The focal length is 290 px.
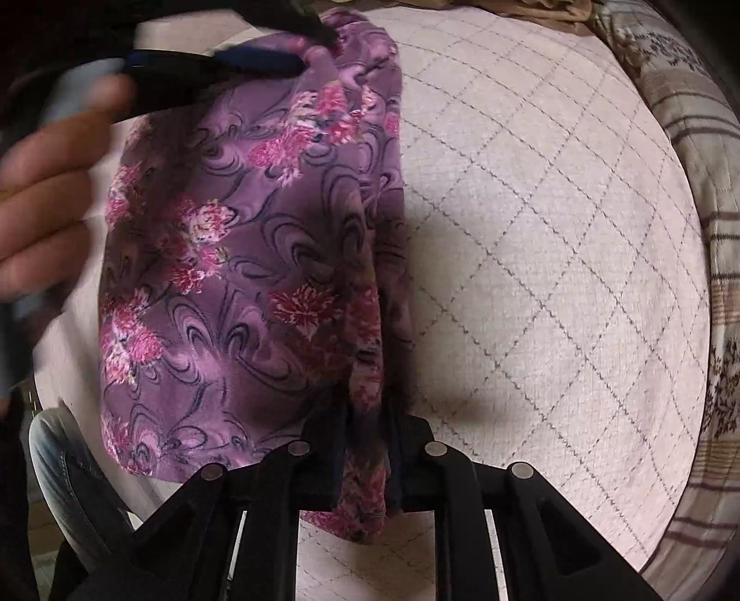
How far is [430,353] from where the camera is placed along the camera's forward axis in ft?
0.419

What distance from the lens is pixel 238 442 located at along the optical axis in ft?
0.431

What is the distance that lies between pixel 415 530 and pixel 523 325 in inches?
4.71

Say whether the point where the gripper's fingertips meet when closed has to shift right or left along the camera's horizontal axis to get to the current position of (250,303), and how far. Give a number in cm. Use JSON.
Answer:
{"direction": "left", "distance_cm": 5.4}

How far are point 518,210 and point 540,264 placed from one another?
0.030 metres

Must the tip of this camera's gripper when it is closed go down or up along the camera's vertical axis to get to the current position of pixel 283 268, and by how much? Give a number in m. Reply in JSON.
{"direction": "up", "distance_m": 0.059}

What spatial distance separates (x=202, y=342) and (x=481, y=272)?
14.2 cm

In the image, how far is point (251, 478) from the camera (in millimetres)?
64

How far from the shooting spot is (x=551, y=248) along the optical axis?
11.6 cm

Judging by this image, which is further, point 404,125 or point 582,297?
point 404,125

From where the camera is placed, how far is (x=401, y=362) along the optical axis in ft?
0.428

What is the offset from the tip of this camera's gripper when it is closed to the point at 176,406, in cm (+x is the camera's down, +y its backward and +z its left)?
(1.5, -0.6, 11.1)

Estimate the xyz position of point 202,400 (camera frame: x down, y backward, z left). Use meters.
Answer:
(0.044, -0.132, 0.088)

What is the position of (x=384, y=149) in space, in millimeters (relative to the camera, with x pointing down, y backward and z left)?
(-94, -137, -11)

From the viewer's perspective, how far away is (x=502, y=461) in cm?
11.3

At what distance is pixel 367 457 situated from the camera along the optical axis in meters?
0.106

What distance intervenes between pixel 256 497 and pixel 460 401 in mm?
97

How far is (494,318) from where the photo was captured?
0.398ft

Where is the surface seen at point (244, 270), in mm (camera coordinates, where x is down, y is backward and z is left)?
(-24, -126, 57)

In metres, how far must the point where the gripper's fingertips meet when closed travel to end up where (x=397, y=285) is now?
0.054

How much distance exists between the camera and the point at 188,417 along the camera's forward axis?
0.439 feet

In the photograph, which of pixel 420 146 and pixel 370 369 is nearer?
pixel 370 369

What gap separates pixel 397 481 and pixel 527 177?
0.153 metres

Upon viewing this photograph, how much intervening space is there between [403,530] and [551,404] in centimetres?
10.1
